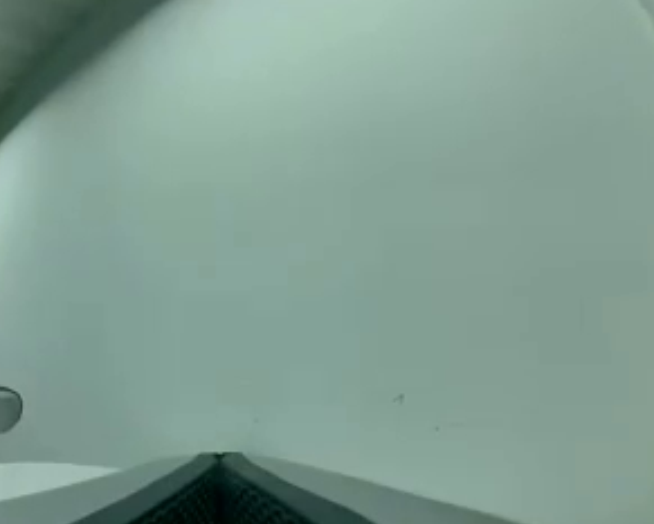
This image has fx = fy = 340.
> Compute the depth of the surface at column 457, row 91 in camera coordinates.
54cm
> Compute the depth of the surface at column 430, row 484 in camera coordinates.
43cm
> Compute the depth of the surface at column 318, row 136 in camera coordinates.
61cm
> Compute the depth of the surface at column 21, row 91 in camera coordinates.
150cm
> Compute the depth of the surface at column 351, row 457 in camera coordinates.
48cm
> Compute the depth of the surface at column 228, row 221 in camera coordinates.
65cm
